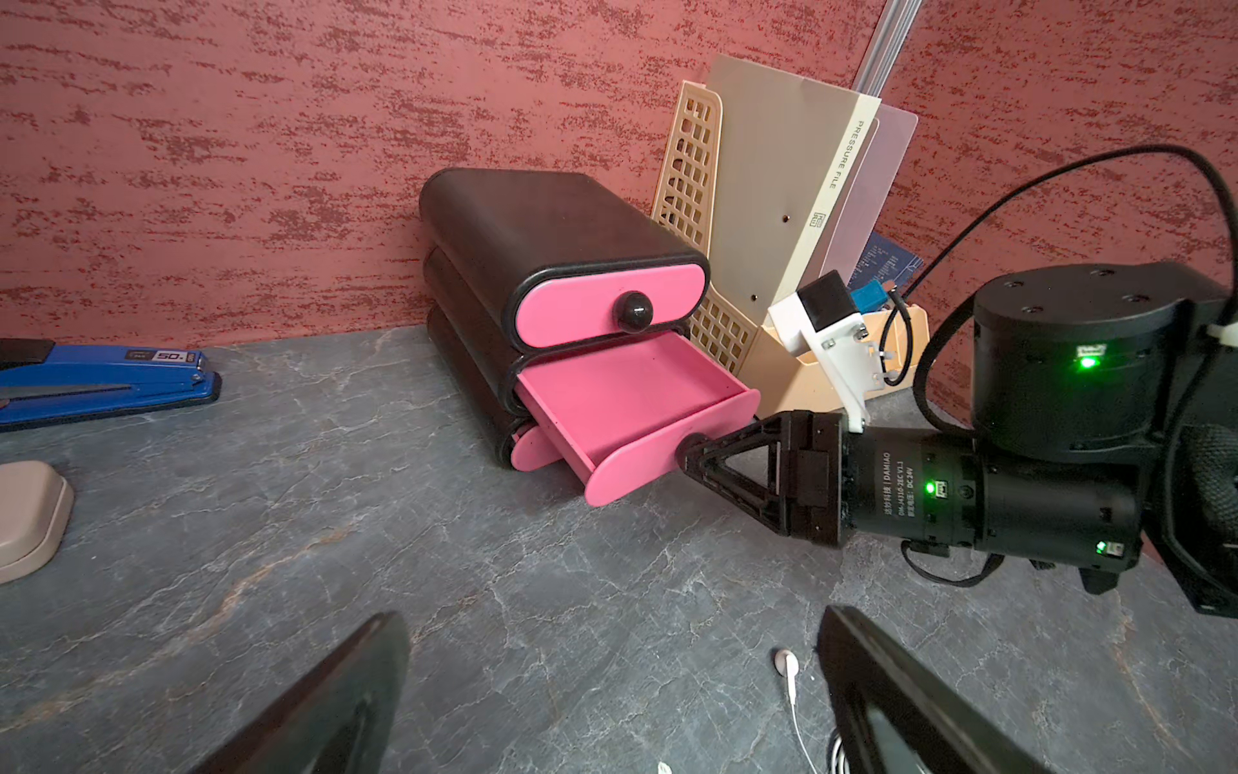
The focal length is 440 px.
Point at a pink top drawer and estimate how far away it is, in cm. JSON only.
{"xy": [565, 313], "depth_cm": 31.0}
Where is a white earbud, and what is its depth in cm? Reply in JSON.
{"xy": [784, 659], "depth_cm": 30.9}
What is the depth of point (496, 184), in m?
0.386
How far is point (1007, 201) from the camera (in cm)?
58.0
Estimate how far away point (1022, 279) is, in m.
0.190
